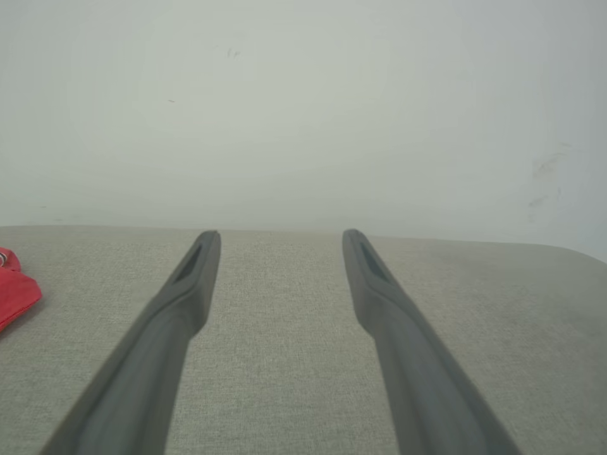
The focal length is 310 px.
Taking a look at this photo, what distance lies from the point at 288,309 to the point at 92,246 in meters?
0.276

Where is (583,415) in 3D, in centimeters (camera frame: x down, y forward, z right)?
(16.2, 26.1, 24.1)

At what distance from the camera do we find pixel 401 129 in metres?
0.631

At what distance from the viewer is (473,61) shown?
1.930 feet

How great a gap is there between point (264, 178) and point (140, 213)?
0.272 metres

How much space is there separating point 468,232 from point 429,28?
476 mm

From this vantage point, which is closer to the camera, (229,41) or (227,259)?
(227,259)

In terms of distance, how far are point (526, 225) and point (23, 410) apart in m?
0.982

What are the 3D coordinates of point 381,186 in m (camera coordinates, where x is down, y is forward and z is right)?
(-0.090, 0.685, 0.172)

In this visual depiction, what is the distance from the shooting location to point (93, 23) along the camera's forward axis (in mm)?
469

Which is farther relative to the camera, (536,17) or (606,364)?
(536,17)

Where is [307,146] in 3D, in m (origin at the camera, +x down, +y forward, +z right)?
(-0.163, 0.619, 0.008)

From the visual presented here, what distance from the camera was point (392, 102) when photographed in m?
0.603

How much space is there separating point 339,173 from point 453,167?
259 millimetres

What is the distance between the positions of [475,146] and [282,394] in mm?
659

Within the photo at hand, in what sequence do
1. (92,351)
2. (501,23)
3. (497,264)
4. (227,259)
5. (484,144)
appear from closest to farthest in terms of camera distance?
(92,351)
(227,259)
(497,264)
(501,23)
(484,144)

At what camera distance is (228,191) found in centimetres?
63.8

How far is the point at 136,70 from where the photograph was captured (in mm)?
511

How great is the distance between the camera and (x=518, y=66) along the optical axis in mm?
604

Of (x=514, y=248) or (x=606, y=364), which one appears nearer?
(x=606, y=364)

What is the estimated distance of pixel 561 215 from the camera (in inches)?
31.47

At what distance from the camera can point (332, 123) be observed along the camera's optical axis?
0.605 meters

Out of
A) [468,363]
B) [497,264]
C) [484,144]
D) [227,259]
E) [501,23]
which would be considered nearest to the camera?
[468,363]
